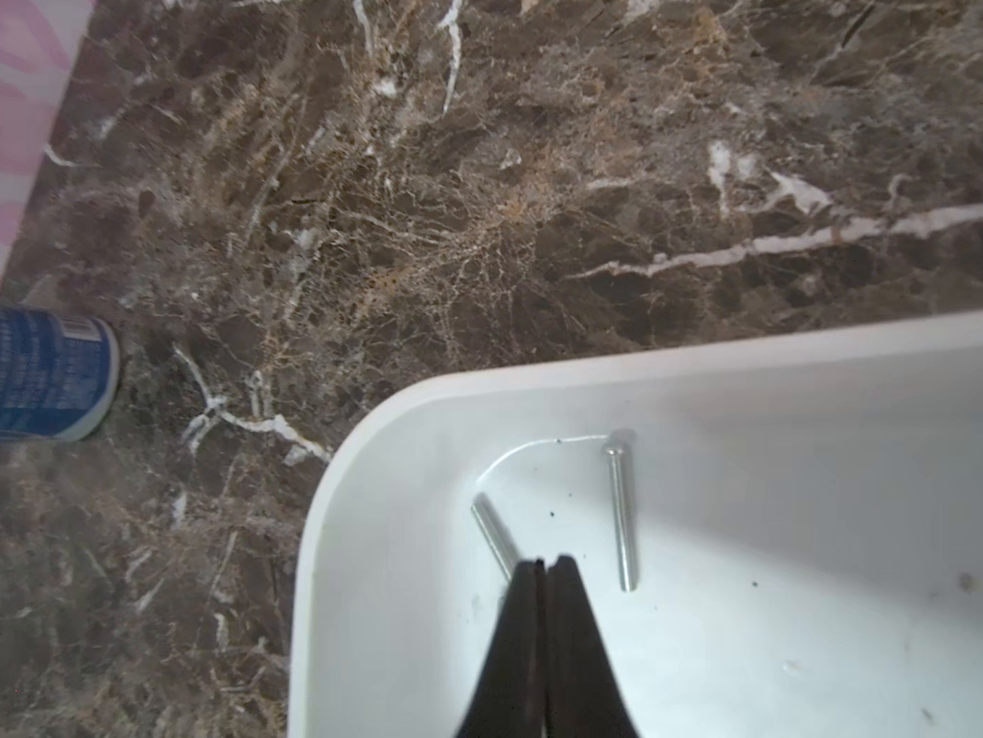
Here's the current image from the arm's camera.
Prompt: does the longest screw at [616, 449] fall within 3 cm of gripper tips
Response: No

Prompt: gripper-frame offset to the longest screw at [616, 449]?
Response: 2.6 cm to the right / 2.4 cm down / 6.6 cm forward

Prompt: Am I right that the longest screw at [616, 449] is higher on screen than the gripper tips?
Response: Yes

